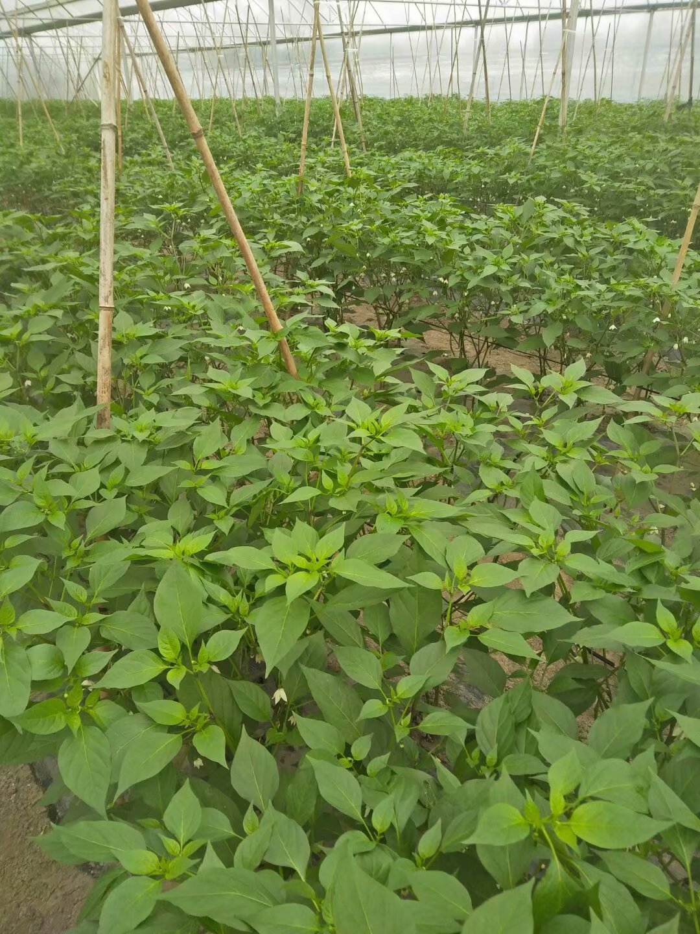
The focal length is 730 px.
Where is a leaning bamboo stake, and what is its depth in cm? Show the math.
Pixel: (306, 108)
Edge pixels: (299, 192), (314, 15)
Size in the image = √((314 - 299)² + (192 - 15)²) = 178 px
True size ≈ 120.0 cm
Distance = focal length · true size / size in the image = 730 · 120.0 / 178 = 492.1 cm
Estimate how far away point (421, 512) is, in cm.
210.8
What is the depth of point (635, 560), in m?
2.046
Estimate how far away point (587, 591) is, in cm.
196.7
